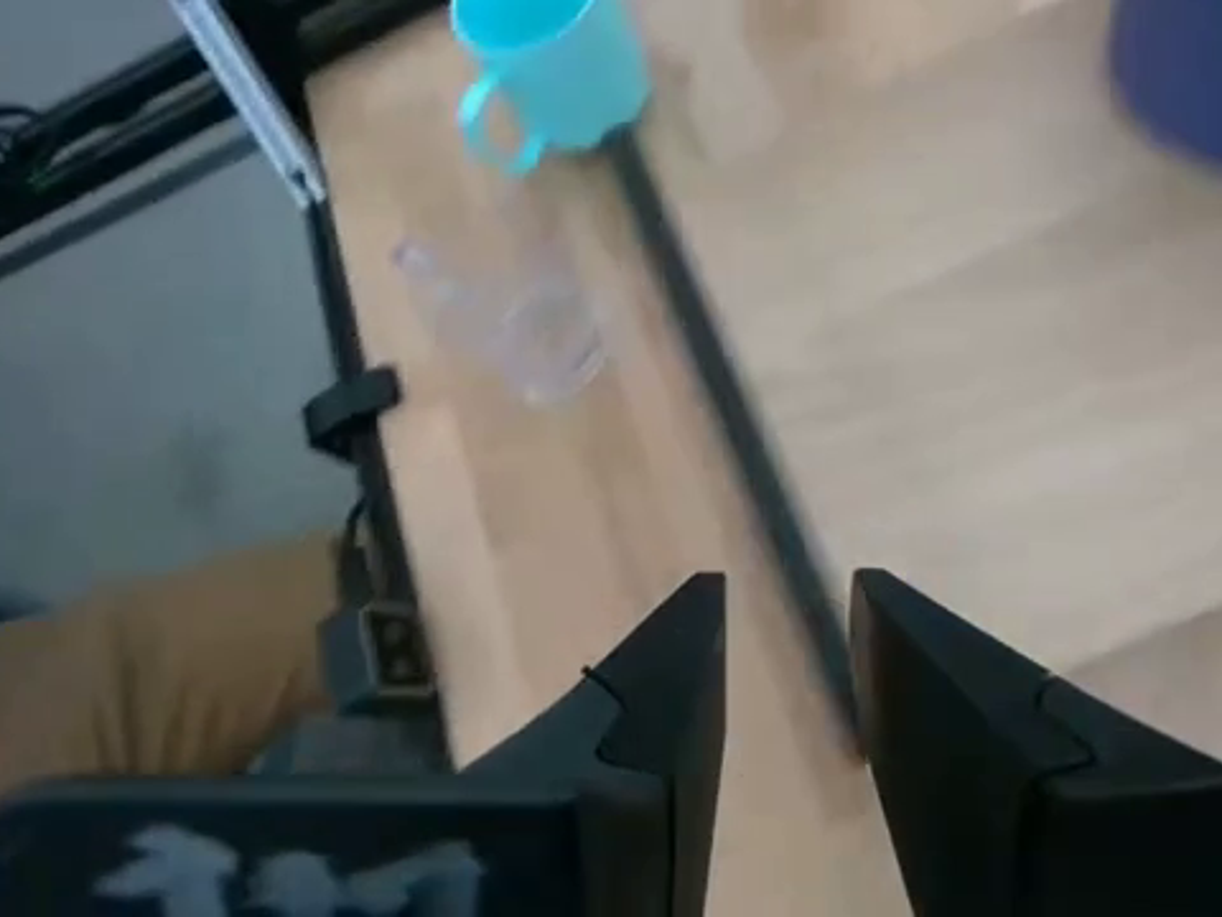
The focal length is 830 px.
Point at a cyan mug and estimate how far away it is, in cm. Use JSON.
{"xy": [558, 54], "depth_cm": 40.9}
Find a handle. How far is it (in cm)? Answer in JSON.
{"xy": [474, 126], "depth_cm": 42.6}
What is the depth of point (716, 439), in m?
0.416
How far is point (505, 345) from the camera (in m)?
0.464
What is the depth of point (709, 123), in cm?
47.5
